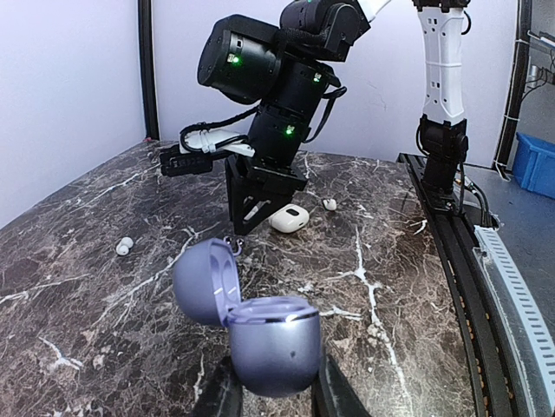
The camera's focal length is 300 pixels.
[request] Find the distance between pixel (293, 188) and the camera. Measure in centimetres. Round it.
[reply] 30 centimetres
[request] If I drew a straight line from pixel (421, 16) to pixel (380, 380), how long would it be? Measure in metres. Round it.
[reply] 0.48 metres
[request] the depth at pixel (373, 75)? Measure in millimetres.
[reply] 648 millimetres
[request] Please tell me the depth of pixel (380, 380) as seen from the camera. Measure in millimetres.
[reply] 209 millimetres
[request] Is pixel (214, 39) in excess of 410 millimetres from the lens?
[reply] No
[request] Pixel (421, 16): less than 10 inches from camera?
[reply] No
